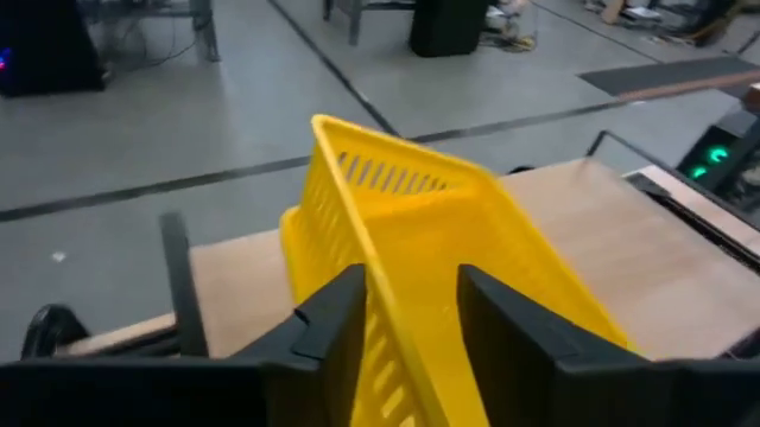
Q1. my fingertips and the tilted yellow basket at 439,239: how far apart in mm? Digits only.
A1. 107

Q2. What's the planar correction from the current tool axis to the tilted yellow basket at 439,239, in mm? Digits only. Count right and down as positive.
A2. (21, 29)

